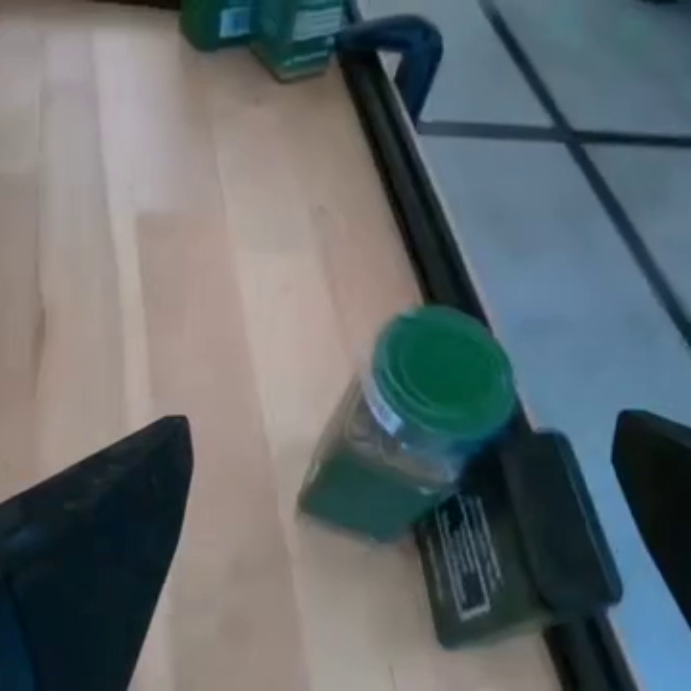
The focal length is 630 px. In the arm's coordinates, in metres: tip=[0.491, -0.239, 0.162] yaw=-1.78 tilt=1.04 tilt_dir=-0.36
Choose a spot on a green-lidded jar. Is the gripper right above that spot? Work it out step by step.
Green-lidded jar: at (427, 405)
Where the gripper would land: (264, 651)
Gap right in the picture ≈ 0.028 m
Gap up in the picture ≈ 0.044 m
Picture right, in the arm's axes = (cos(yaw), sin(yaw)) = (cos(-1.78), sin(-1.78)) = (-0.208, -0.978)
Picture up, in the arm's axes = (-sin(yaw), cos(yaw)) = (0.978, -0.208)
Move = gap right × picture right + gap up × picture up = 0.028 × (-0.208, -0.978) + 0.044 × (0.978, -0.208) = (0.037, -0.037) m
New position = tip + move = (0.491, -0.239) + (0.037, -0.037) = (0.528, -0.276) m
Length of the move = √(0.037² + (-0.037)²) = 0.052 m
Lined up (within 0.02 m)? 0.052 ≥ 0.02, so no
